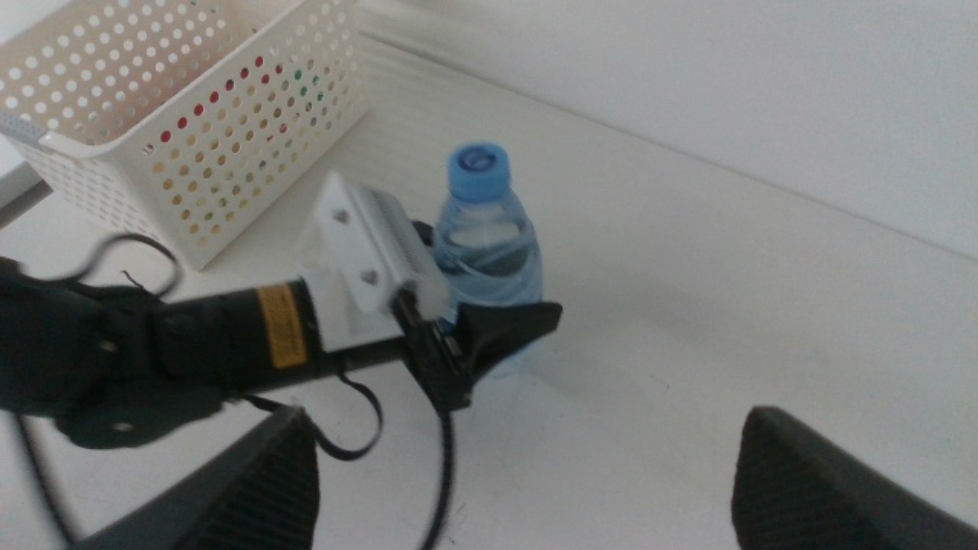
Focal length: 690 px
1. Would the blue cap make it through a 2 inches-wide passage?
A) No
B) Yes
B
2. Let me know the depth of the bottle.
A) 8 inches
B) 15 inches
B
